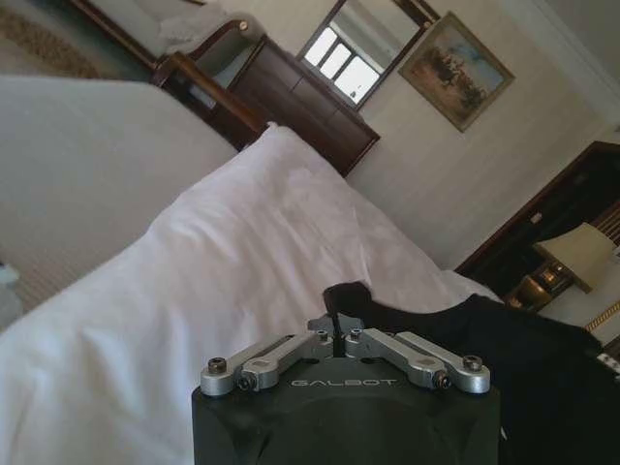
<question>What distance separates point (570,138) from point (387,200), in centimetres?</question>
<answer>About 168.9 centimetres.</answer>
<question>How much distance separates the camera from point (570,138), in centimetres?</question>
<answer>About 338.7 centimetres.</answer>
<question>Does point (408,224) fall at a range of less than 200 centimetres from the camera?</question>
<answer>No.</answer>
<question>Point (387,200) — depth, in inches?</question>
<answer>About 143.2 inches.</answer>
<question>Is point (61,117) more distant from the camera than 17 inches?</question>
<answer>Yes.</answer>
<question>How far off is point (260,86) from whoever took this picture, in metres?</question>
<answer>About 2.889 metres.</answer>
